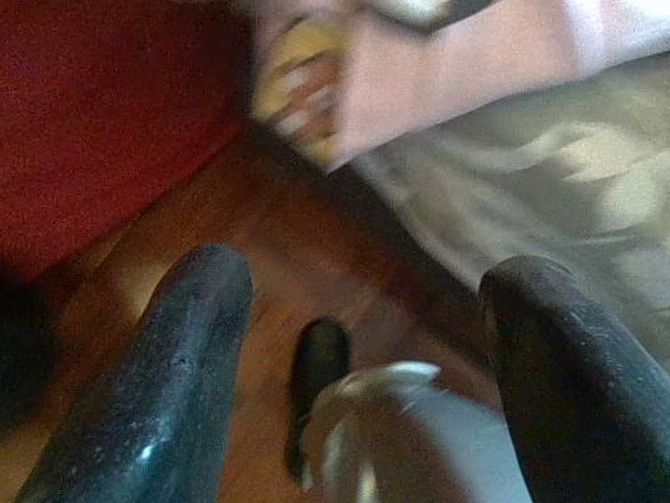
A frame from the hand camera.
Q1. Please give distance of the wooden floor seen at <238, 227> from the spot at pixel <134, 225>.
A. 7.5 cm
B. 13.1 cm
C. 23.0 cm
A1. B

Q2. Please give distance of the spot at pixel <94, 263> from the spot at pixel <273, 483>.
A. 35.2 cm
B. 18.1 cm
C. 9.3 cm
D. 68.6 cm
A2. A

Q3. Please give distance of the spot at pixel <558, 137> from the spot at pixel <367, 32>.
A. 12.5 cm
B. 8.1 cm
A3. A

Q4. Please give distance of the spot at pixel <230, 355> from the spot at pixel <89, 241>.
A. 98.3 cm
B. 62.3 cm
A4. B

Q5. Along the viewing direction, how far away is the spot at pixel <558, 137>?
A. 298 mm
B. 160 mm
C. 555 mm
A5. A

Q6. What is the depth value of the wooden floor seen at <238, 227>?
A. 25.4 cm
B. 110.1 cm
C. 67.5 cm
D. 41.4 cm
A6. C

